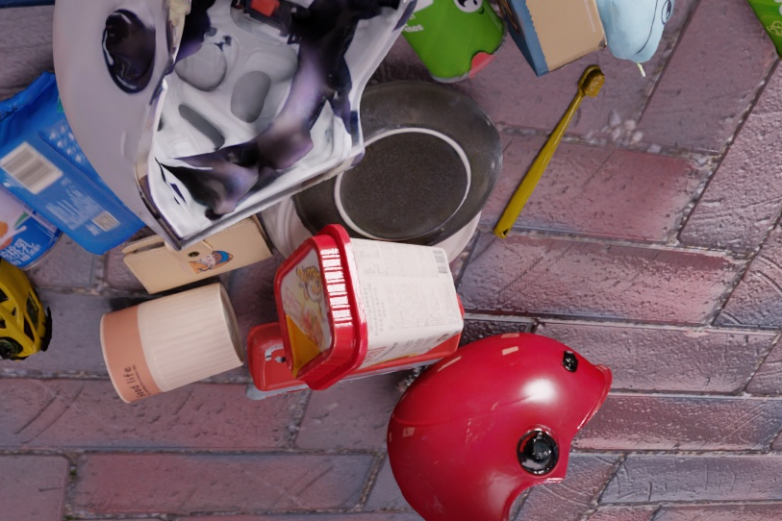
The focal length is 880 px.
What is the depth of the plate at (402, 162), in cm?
71.9
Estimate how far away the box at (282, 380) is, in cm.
83.9
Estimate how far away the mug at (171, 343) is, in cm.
80.3
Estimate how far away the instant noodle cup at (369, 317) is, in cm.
72.6
